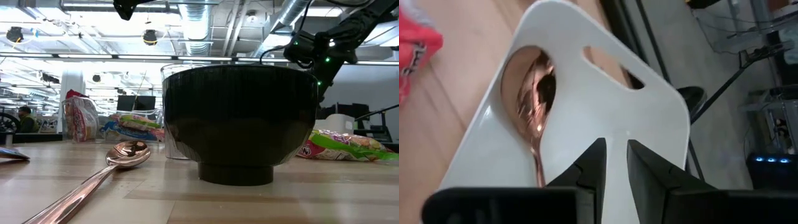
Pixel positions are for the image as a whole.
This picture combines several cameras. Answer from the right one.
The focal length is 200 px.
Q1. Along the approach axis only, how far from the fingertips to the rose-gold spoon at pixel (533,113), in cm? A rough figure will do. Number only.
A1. 4

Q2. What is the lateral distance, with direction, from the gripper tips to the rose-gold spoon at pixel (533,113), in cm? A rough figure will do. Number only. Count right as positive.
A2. -6

